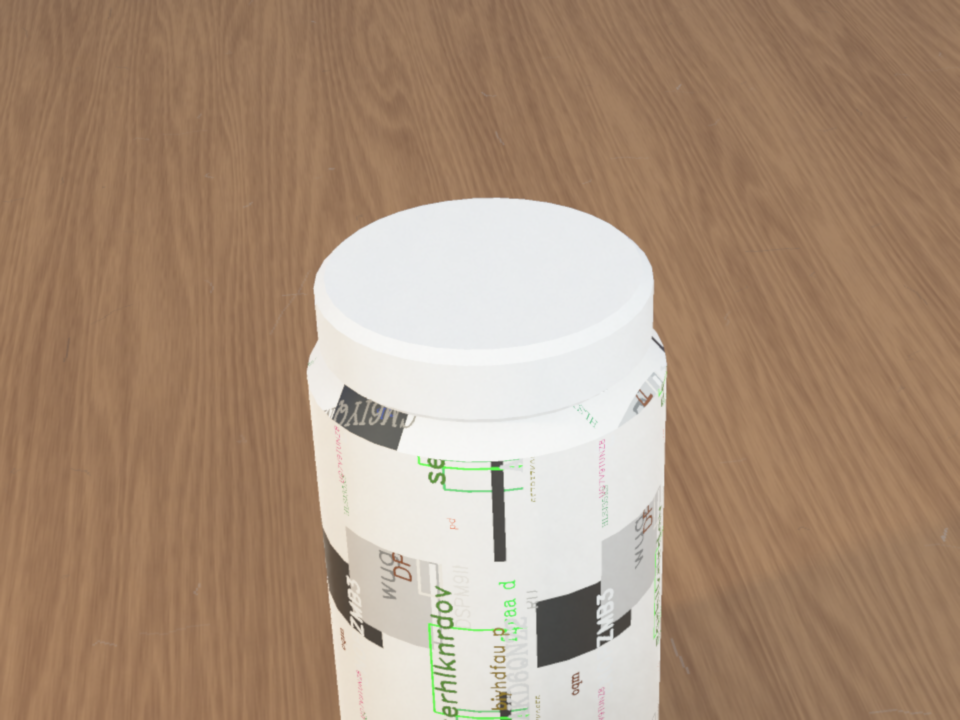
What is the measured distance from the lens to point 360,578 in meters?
0.343

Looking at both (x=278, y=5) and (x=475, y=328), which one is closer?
(x=475, y=328)

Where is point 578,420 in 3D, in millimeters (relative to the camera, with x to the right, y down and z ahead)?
(18, 11, 321)

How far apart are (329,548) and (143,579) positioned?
0.421 feet

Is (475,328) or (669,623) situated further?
(669,623)

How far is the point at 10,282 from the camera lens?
0.609m

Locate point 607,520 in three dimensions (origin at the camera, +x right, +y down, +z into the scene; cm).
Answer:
(2.4, 3.0, 33.2)

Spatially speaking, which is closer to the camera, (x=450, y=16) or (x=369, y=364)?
(x=369, y=364)

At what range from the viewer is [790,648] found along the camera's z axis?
0.434m

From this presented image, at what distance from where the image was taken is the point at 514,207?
357 mm

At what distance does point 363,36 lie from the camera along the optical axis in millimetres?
795

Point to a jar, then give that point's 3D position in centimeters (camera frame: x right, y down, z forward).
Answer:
(491, 465), at (0.2, 1.9, 31.7)

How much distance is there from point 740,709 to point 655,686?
0.050 metres

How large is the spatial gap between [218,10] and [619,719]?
545 millimetres

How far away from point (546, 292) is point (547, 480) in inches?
1.35

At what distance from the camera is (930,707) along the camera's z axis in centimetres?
41.5

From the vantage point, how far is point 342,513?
0.340 meters

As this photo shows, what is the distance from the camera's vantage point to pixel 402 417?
1.054 feet
